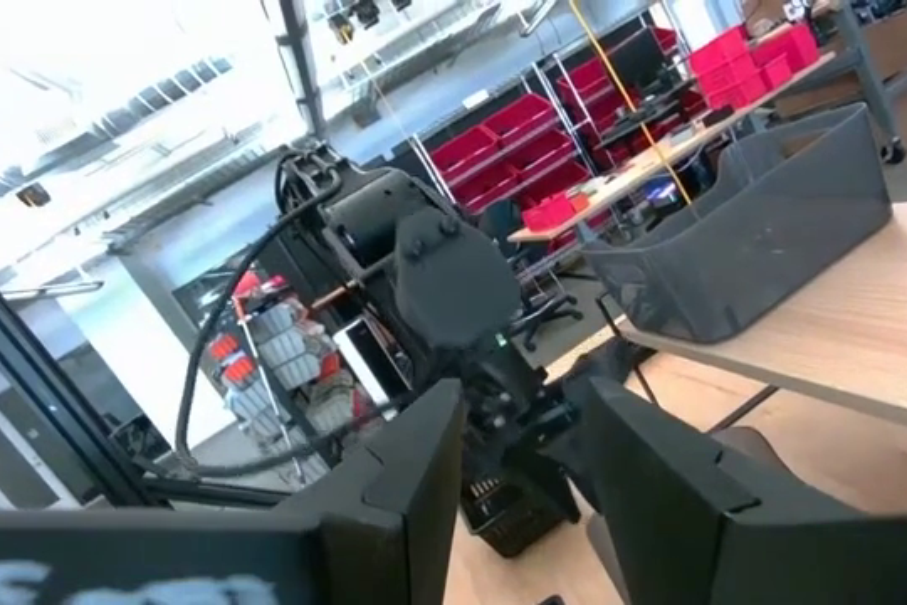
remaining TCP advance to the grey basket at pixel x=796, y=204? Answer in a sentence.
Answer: The approach depth from the fingertips to the grey basket at pixel x=796, y=204 is about 26.4 centimetres.
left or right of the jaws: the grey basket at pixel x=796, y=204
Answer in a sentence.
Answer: To center on the grey basket at pixel x=796, y=204, the arm must translate right.
